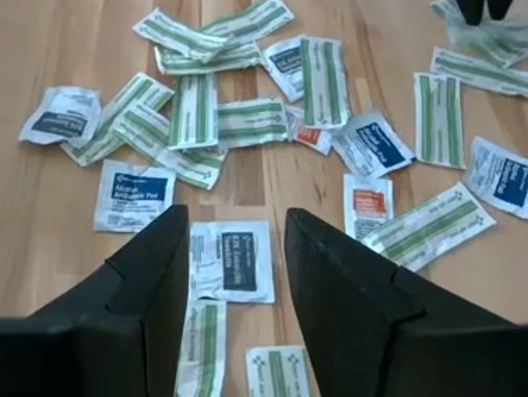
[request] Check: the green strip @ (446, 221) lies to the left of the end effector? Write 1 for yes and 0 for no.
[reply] 0
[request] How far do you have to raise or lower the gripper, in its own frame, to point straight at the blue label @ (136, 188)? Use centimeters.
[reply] Move 6.9 centimeters down.
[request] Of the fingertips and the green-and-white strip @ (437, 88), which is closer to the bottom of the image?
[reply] The fingertips are nearer the bottom of the image than the green-and-white strip @ (437, 88).
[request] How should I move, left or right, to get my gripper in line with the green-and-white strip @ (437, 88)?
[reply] My answer: right.
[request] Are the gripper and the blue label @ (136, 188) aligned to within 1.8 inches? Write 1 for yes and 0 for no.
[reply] 0
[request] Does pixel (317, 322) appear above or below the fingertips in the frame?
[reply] In the frame, pixel (317, 322) is below the fingertips.
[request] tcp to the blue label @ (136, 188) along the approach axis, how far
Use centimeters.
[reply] That'd be 18.3 centimeters.
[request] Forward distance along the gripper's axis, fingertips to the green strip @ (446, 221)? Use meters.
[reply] Looks like 0.169 meters.
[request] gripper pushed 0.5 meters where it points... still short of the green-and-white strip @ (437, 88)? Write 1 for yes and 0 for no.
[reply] 0
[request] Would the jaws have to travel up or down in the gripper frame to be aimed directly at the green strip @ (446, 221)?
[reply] Move down.
